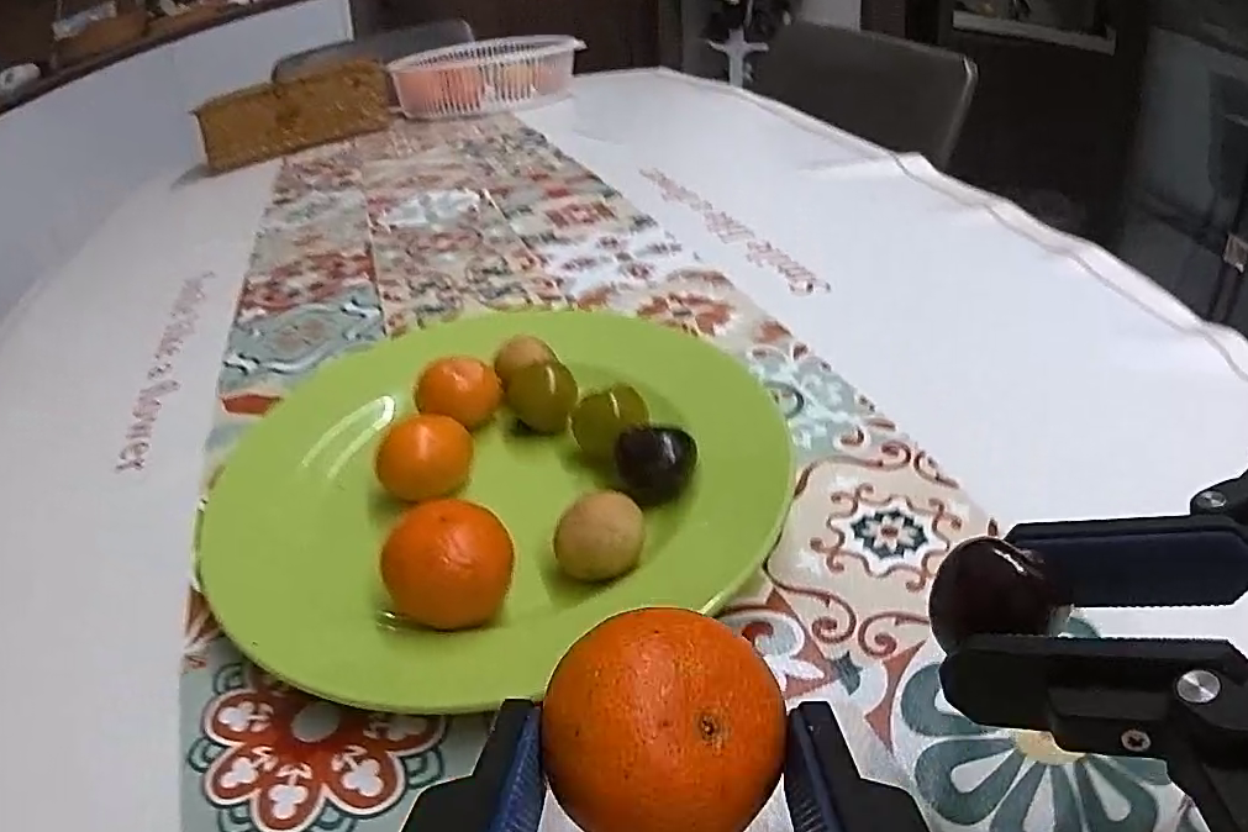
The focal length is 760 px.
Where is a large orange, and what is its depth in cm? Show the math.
Position in the image: (662, 711)
Edges: (542, 733), (784, 733)
Size in pixels = 784 - 542 = 242 px
Actual size ≈ 3.7 cm
Depth = focal length * actual size / size in pixels = 760 * 3.7 / 242 = 11.6 cm
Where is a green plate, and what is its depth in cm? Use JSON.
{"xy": [299, 516], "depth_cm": 25.7}
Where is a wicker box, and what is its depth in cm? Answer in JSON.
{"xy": [264, 120], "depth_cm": 75.5}
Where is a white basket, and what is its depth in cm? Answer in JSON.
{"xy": [490, 75], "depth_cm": 78.3}
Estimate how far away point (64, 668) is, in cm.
21.4
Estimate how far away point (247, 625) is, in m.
0.206
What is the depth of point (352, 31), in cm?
140.6
